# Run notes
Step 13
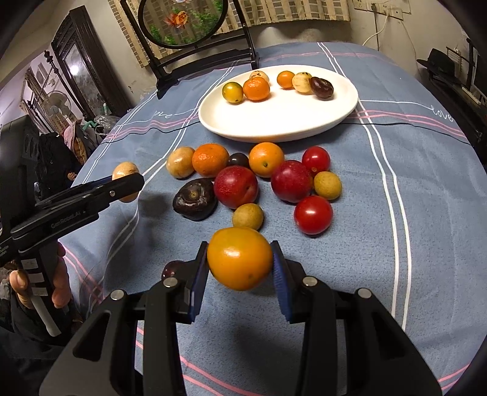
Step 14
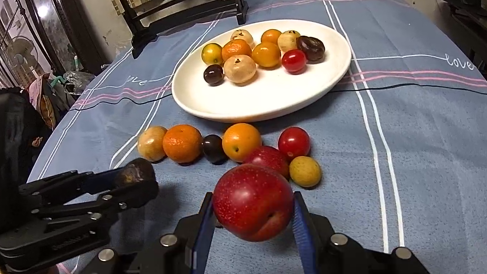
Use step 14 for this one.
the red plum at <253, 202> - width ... 4.2cm
